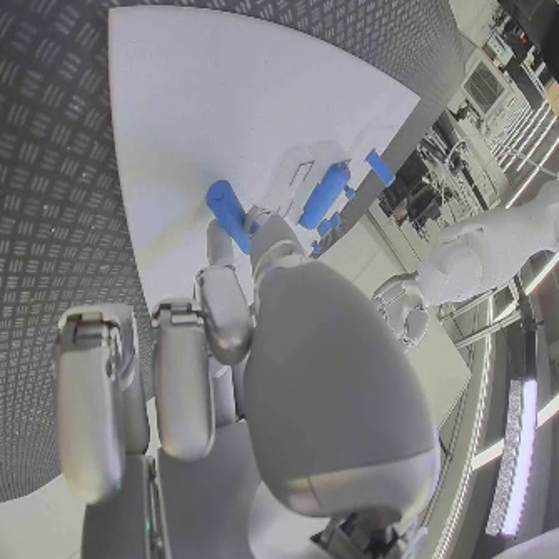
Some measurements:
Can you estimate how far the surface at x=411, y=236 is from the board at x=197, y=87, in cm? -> ~260.2 cm
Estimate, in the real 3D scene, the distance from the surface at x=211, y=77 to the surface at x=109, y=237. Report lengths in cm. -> ~8.2 cm
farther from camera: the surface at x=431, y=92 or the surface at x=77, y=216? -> the surface at x=431, y=92
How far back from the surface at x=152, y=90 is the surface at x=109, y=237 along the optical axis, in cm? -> ~3.3 cm
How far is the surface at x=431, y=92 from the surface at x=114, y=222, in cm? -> ~47.2 cm
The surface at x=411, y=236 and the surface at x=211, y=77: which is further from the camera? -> the surface at x=411, y=236
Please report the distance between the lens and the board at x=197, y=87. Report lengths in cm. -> ~7.6 cm
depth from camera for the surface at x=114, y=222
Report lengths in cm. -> ~9.3 cm
